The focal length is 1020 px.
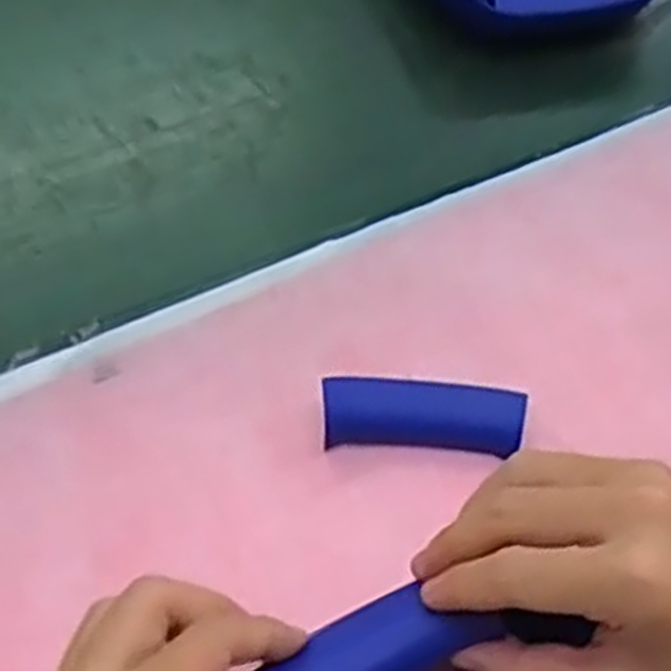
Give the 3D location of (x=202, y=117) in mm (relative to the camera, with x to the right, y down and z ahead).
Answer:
(-69, -114, 537)

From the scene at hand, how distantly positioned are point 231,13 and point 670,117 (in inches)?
10.02

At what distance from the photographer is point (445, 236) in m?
0.485

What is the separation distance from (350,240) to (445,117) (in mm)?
106

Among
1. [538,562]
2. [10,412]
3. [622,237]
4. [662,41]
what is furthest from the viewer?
[662,41]

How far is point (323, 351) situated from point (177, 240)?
0.100 m

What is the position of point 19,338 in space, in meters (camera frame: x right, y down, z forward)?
(-0.140, 0.001, 0.467)

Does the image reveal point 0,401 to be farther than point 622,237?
No

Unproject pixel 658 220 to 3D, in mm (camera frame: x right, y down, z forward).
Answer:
(161, -58, 494)

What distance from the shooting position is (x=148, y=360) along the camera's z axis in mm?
445

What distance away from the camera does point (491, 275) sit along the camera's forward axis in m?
0.476

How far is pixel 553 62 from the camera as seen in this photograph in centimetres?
57.4

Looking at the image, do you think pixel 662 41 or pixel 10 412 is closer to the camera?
pixel 10 412

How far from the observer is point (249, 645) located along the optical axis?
1.069 feet

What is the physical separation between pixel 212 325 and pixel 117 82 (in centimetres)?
17.0

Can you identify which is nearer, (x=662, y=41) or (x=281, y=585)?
(x=281, y=585)

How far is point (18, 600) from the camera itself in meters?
0.399

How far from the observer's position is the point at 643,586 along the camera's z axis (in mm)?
296

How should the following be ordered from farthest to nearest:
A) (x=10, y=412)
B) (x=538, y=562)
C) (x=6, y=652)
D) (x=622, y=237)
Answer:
(x=622, y=237) > (x=10, y=412) > (x=6, y=652) > (x=538, y=562)

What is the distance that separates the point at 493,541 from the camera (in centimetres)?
33.2

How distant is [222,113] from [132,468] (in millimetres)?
206

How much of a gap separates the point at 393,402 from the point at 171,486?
9.6 cm

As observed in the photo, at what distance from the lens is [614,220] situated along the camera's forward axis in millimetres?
496
